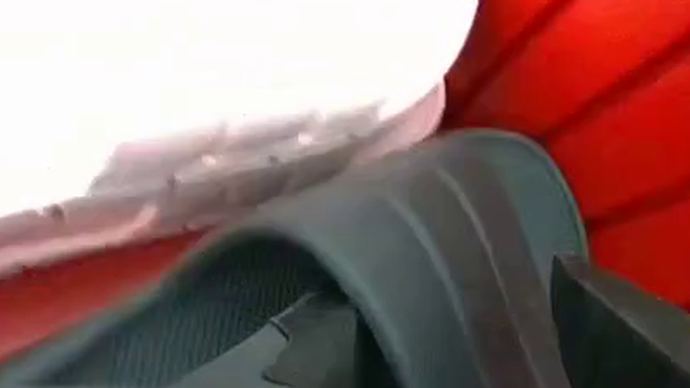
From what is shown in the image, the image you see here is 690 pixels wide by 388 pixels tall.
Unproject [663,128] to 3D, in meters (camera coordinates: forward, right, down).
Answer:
(0.131, 0.080, -0.016)

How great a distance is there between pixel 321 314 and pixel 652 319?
44 mm

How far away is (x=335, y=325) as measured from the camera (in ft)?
0.241

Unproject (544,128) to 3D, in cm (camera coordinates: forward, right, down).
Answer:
(17.3, 6.4, -2.1)

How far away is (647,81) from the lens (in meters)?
0.130

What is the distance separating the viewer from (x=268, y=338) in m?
0.070

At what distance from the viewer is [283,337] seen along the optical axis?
70 mm

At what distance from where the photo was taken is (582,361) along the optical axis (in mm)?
86

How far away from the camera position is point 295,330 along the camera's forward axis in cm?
7.2

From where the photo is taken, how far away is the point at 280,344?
0.224ft

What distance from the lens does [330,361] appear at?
67 millimetres

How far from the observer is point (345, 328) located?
2.93 inches

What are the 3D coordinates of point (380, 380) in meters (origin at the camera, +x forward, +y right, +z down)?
(0.089, 0.006, 0.030)
